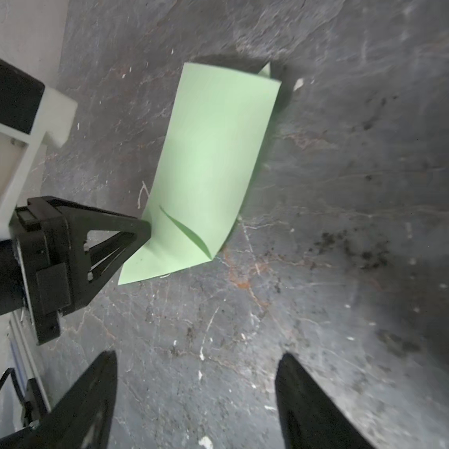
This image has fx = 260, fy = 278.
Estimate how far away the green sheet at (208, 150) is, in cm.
17.8
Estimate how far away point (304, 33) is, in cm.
14.6
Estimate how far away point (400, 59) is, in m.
0.11
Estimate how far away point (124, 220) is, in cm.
20.6
